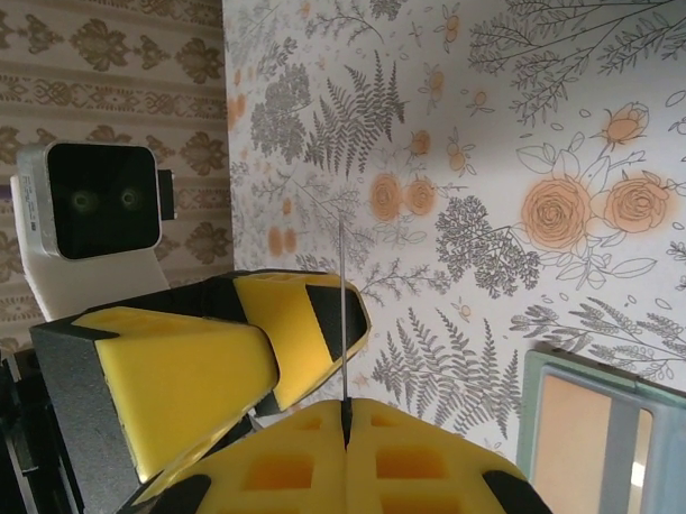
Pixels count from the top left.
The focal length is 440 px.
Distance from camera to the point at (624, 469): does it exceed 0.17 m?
yes

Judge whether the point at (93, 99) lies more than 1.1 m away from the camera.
no

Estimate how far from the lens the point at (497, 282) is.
0.28 m

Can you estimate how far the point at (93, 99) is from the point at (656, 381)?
0.69 m

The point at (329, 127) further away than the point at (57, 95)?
no

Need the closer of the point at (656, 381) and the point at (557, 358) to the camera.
the point at (656, 381)

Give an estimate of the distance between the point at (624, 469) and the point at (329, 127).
0.35 m

